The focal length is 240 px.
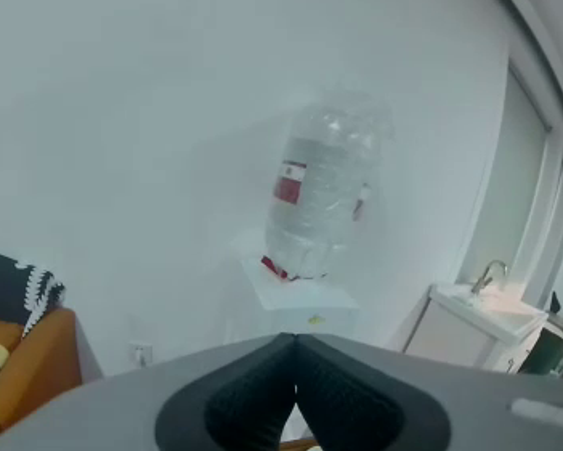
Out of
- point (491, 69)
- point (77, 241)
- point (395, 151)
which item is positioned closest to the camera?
point (77, 241)

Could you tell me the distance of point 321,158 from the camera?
544 mm

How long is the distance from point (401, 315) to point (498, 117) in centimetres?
130.1

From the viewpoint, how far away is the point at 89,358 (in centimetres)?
72.4

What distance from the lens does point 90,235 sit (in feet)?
2.097

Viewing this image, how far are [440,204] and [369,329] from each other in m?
0.698

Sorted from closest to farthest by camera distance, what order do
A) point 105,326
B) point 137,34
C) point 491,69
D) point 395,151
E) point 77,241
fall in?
point 137,34 < point 77,241 < point 105,326 < point 395,151 < point 491,69

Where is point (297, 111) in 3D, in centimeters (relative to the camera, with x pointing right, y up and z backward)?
(4.9, 36.4, -72.4)

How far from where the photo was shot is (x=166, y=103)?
2.012 feet

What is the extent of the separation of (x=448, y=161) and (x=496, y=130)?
1.828 feet

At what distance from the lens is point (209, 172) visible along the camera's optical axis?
69.9 cm

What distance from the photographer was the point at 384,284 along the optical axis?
3.374ft

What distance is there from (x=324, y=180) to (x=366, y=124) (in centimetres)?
18.5

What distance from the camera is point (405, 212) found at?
3.152ft

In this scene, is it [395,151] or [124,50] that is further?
[395,151]

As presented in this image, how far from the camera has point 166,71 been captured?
588mm

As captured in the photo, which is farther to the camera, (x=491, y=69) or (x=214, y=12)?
(x=491, y=69)

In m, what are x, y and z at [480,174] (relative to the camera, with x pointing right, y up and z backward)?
(1.116, 0.283, -1.101)

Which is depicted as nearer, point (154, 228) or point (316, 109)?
point (316, 109)

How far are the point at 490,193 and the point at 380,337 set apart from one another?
129.5 cm

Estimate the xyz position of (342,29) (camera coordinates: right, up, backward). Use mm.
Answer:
(207, 685, -686)

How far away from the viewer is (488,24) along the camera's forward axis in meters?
0.886

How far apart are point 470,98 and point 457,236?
74.5 centimetres
